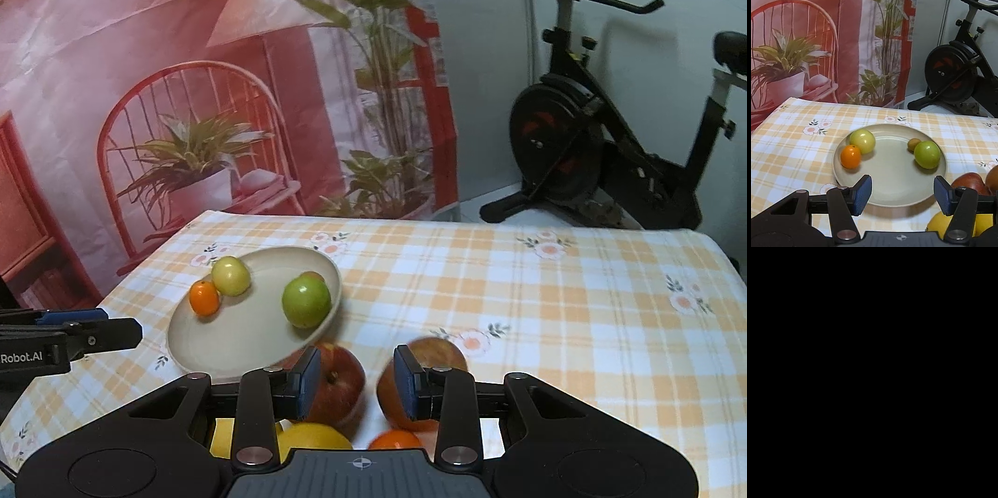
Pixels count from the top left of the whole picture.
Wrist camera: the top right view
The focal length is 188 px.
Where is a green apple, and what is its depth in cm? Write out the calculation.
Position in the image: (927, 154)
Edge pixels: (924, 169), (930, 140)
Span in pixels = √((930 - 924)² + (169 - 140)²) = 30 px
Real span ≈ 5.0 cm
Depth = focal length · real span / span in pixels = 188 · 5.0 / 30 = 31.3 cm
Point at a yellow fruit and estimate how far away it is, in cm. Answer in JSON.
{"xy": [941, 222], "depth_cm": 20.8}
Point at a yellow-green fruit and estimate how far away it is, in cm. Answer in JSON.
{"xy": [862, 141], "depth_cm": 32.5}
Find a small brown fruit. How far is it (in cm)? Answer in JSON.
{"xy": [913, 144], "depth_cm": 35.6}
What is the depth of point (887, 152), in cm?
35.8
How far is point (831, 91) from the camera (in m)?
0.69
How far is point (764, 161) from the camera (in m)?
0.30
